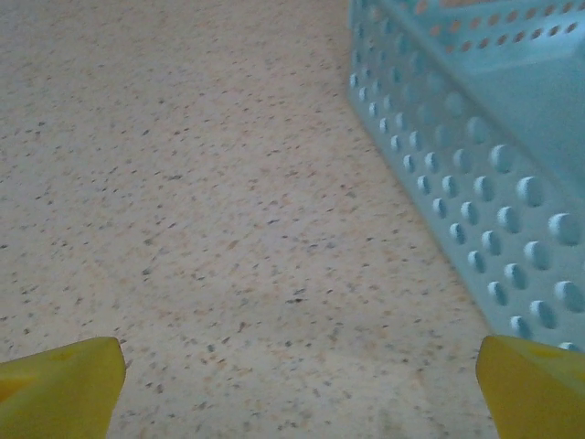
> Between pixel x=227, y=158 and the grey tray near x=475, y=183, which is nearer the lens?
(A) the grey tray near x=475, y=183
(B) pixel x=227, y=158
A
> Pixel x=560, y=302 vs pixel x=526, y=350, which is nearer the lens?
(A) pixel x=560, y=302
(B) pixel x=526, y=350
B
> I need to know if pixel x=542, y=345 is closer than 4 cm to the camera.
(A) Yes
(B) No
B
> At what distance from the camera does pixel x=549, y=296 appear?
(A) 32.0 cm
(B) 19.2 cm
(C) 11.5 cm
C
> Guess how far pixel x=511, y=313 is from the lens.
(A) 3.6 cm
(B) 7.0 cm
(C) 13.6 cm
C
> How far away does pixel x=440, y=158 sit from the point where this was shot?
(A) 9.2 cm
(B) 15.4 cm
B
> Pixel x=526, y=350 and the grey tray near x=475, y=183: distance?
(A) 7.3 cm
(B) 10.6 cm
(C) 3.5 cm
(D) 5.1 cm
A
